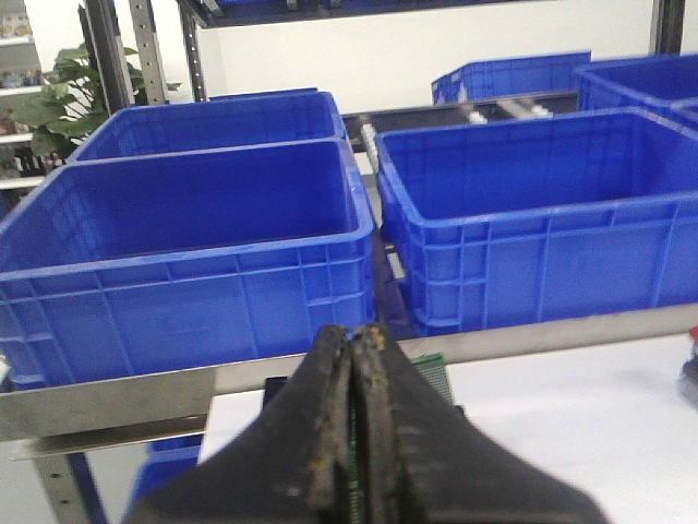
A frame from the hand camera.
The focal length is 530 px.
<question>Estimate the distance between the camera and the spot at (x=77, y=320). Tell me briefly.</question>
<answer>About 0.561m.</answer>
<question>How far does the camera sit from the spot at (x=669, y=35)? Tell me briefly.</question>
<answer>Somewhere near 2.177m.</answer>
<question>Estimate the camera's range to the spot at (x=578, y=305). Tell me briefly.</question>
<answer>Close to 0.625m.</answer>
